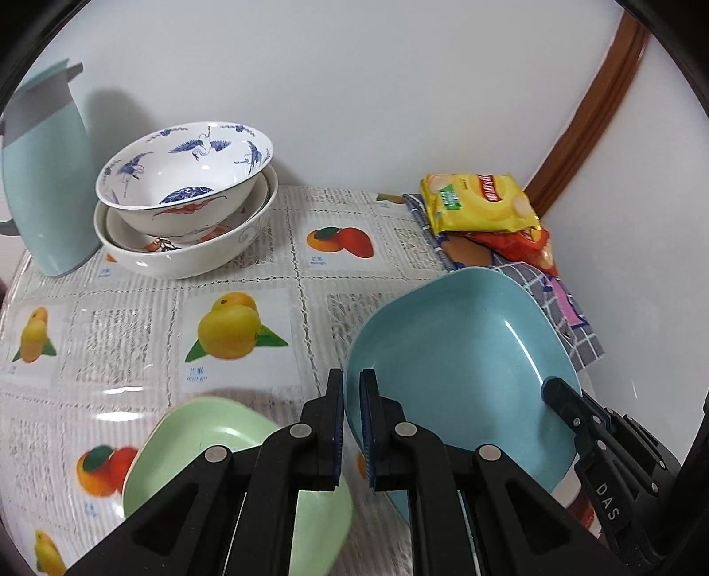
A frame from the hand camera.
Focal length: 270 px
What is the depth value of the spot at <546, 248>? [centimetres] 37.4 cm
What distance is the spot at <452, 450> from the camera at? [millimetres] 72 mm
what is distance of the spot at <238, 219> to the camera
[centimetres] 22.8 cm
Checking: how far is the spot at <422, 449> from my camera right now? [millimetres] 68 mm
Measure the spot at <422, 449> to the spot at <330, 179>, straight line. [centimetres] 39.2 cm
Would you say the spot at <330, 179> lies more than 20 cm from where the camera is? Yes
